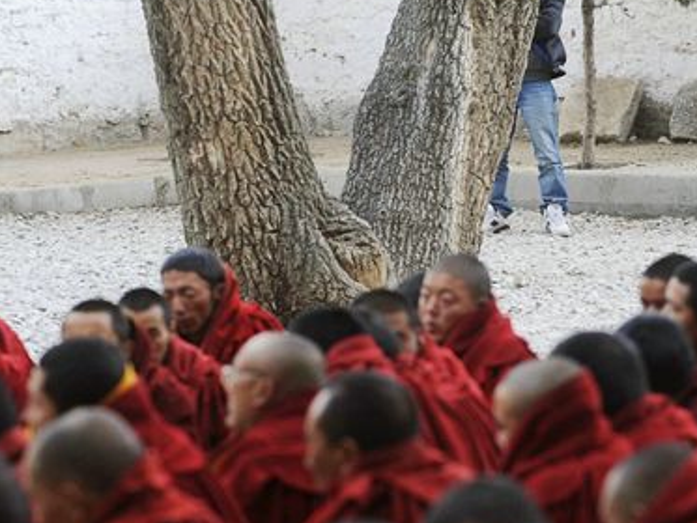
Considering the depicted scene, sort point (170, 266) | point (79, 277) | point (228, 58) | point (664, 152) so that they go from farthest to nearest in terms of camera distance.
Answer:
point (664, 152), point (79, 277), point (228, 58), point (170, 266)

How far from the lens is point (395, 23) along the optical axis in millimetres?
15299

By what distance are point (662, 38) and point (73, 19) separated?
17.3 ft

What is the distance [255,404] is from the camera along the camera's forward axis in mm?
7705

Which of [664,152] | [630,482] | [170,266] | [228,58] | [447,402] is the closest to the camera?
[630,482]

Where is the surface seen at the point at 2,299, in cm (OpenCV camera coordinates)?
(-168, 19, 1696)

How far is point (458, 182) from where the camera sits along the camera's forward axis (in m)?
15.0

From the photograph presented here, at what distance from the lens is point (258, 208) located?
1386 cm

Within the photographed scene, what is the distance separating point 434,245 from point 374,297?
5.42m

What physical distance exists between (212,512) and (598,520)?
78 cm

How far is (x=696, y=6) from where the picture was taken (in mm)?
25761

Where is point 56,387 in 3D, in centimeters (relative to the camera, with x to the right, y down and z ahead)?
(-60, 26, 725)

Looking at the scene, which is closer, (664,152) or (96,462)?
(96,462)

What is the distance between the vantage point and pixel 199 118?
13.7 metres

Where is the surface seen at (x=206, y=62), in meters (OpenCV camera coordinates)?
(-0.55, -0.77, 13.55)

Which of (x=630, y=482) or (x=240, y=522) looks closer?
(x=630, y=482)

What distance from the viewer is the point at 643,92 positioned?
2608cm

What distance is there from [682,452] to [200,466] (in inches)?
63.0

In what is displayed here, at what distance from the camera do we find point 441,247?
589 inches

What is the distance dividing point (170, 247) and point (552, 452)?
517 inches

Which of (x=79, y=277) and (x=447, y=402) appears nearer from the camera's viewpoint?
(x=447, y=402)

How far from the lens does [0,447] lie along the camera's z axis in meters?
7.06

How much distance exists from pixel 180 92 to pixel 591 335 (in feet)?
20.2
